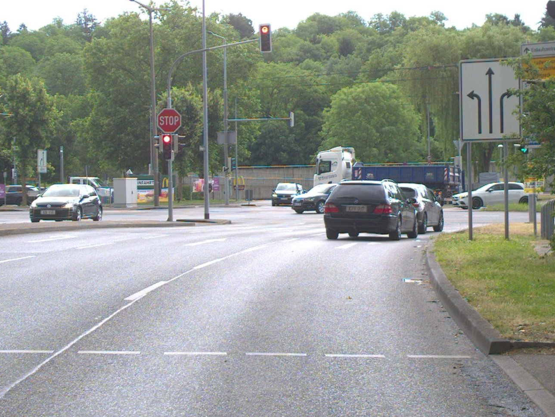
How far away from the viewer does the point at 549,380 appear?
34.3ft

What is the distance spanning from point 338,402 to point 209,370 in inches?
64.8

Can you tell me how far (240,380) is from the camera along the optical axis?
10.6 meters

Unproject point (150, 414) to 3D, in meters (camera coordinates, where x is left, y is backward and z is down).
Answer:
(0.79, -9.16, 1.27)

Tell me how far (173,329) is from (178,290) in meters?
4.28

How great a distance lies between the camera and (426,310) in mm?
16428

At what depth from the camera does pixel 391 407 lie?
31.3ft

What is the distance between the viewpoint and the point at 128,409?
9278 millimetres

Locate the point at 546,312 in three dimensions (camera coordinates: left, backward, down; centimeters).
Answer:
(-258, -1425, 99)

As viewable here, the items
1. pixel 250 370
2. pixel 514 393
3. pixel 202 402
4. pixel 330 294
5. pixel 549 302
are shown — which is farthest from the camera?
pixel 330 294

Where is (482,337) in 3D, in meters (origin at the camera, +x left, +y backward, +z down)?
(-1.84, -13.35, 1.14)

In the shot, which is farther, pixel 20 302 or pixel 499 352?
pixel 20 302

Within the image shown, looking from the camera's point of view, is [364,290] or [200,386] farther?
[364,290]

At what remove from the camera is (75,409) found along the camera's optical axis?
30.6 ft

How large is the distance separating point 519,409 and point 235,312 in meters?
6.41

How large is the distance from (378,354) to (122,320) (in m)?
3.22

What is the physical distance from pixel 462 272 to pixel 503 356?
8759mm

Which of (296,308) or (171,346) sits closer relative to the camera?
(171,346)

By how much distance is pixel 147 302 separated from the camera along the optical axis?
1660cm

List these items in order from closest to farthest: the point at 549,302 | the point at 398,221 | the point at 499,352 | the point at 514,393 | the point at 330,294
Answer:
the point at 514,393 → the point at 499,352 → the point at 549,302 → the point at 330,294 → the point at 398,221

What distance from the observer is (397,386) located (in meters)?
10.5

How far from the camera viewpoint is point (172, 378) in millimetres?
10757

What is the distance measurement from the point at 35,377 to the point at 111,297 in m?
6.66
